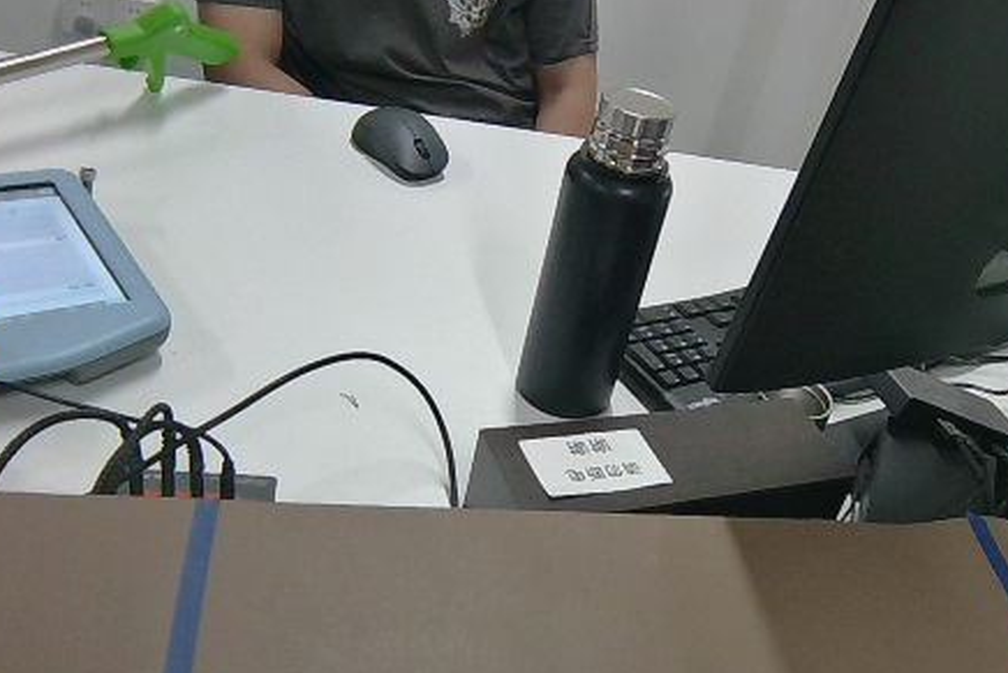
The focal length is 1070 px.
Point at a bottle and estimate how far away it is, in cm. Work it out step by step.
Position in the image: (618, 186)
Endpoints: (548, 240), (649, 265)
Apparent span = sqrt((649 - 548)**2 + (265 - 240)**2) = 104 px
Actual span ~ 6.7 cm
Distance = focal length * actual span / apparent span = 1070 * 6.7 / 104 = 68.9 cm
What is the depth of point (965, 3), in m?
0.470
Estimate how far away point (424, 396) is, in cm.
66.8
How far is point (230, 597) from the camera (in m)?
0.436
